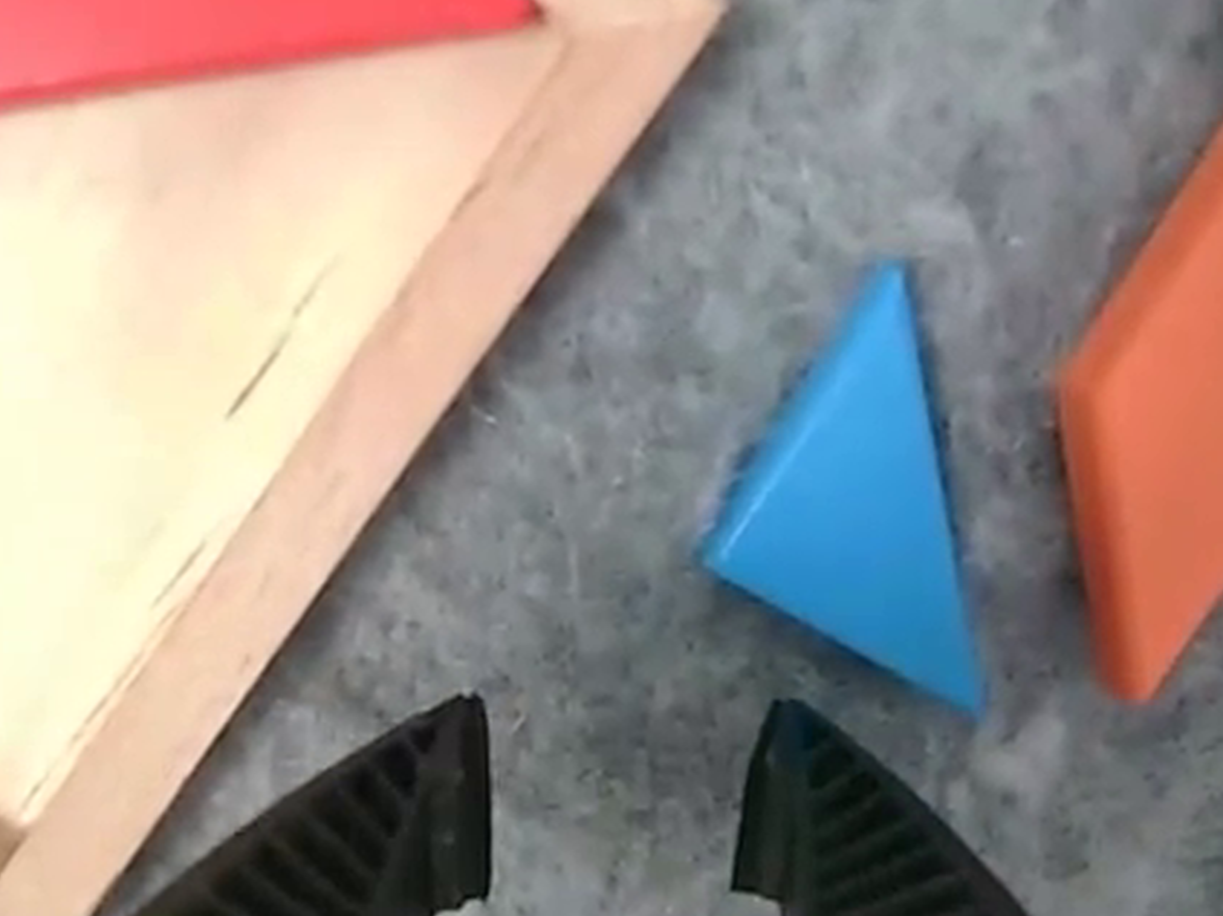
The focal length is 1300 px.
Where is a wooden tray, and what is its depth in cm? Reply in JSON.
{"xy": [27, 408], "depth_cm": 12.7}
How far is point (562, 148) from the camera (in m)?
0.12
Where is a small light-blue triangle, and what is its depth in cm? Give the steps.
Location: (831, 530)
Edges: (713, 530), (943, 487)
Size in the image = sqrt((943 - 713)**2 + (530 - 487)**2) = 234 px
Real size ~ 2.3 cm
Depth = focal length * real size / size in the image = 1300 * 2.3 / 234 = 12.8 cm
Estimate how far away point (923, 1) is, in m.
0.12
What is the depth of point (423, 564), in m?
0.14
